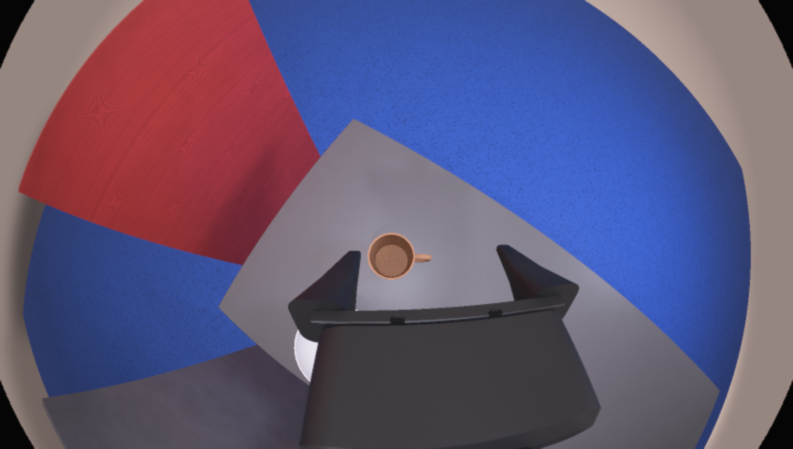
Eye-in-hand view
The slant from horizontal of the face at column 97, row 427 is 90 degrees.
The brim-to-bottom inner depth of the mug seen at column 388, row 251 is 66 mm.
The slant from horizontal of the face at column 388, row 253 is 0 degrees.
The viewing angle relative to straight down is 14 degrees.
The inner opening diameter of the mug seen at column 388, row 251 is 70 mm.
